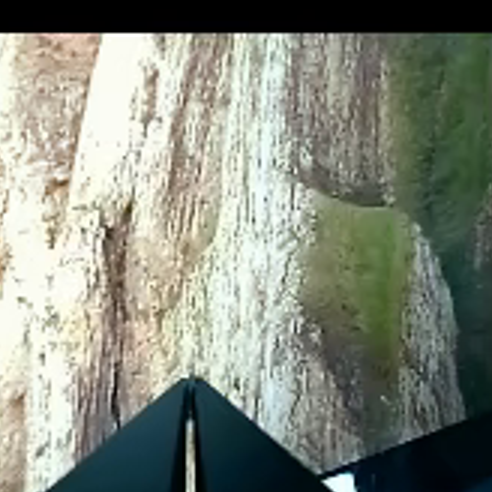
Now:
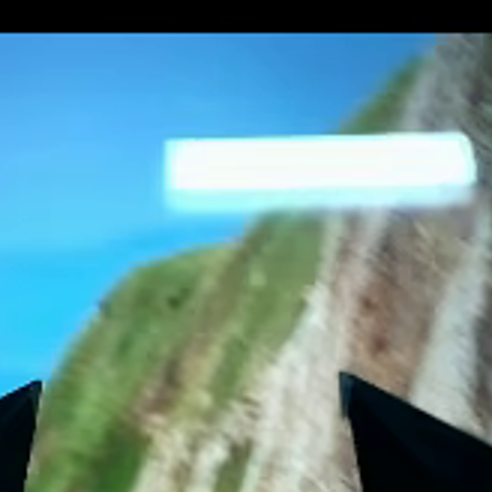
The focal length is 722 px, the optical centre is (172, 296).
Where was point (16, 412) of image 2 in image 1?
on the gripper
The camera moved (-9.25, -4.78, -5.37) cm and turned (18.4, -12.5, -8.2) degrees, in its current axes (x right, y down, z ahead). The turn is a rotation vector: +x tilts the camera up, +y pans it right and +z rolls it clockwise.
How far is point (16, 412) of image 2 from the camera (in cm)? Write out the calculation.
Match in image 1: it moves with the camera, so can't triangulate
Depth by eye ~ 13.3 cm
